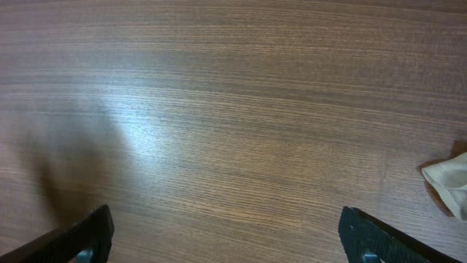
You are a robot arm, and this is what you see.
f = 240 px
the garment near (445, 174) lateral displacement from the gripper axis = Right 21.3 centimeters
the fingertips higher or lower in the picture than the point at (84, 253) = Higher
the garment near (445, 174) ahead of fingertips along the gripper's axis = 12.4 centimeters
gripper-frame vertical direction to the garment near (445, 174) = Down
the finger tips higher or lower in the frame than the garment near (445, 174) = Lower
